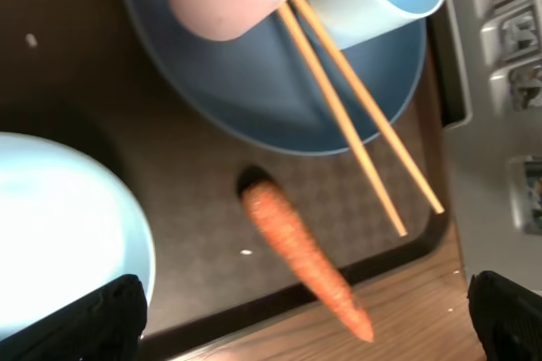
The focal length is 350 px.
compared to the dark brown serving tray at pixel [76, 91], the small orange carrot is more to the right in this shot.
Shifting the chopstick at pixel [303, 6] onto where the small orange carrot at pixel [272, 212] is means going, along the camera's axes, 1.9 centimeters to the left, 13.3 centimeters down and 1.4 centimeters back.
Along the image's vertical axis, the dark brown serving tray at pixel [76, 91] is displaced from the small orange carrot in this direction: up.
